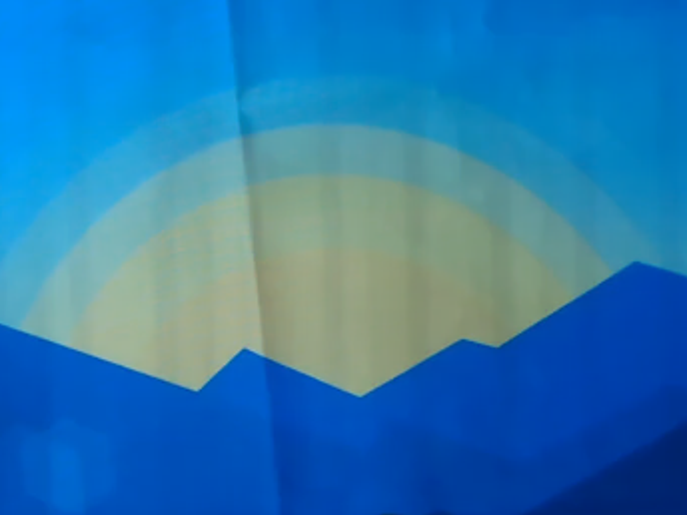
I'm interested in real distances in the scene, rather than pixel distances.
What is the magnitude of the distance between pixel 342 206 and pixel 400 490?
0.447 feet

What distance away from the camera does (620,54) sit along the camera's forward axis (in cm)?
44.3

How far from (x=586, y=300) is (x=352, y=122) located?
13.8 cm

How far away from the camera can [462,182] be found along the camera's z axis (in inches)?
17.06

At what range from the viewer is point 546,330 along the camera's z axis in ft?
1.434

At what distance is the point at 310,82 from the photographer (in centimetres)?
42.6

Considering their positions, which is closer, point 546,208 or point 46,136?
point 46,136

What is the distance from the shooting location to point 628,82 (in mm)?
444

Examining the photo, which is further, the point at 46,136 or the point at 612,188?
the point at 612,188

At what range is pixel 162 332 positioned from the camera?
0.415 m

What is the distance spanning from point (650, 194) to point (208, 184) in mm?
208

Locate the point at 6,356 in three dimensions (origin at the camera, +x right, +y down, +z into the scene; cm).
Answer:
(-15.6, 4.6, 40.6)

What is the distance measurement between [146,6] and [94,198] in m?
0.092

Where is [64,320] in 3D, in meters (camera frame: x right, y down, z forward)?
(-0.129, 0.029, 0.410)

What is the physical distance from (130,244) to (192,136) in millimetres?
58

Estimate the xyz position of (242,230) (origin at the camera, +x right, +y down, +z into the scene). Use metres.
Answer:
(-0.047, -0.013, 0.420)

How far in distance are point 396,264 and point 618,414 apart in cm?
12.6

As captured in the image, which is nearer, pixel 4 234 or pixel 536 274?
pixel 4 234

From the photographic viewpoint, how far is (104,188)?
413mm

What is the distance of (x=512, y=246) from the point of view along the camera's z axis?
43.6cm

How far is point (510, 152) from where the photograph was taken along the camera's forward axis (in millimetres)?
436
